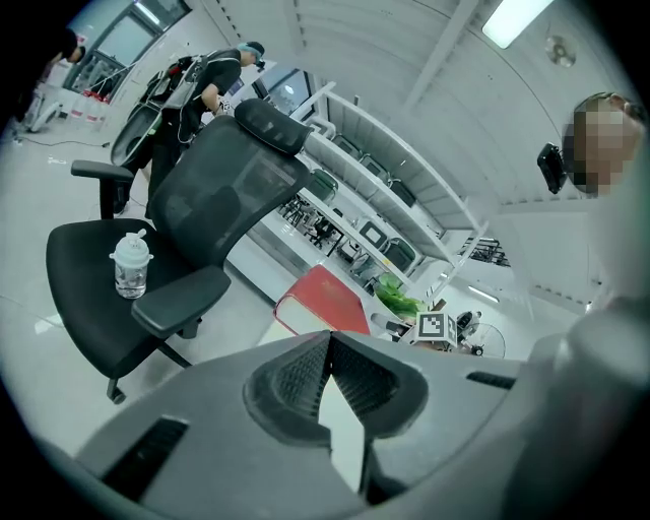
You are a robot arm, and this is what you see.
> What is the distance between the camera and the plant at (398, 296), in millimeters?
Approx. 375 millimeters
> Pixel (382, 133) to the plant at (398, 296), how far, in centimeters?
Approx. 133.1 centimeters
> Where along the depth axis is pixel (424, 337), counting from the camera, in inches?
Approx. 9.5 inches
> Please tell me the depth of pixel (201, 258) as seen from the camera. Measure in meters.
Approx. 0.435 meters
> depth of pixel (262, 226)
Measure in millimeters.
Approx. 1698 millimeters
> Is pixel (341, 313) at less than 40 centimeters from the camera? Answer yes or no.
Yes
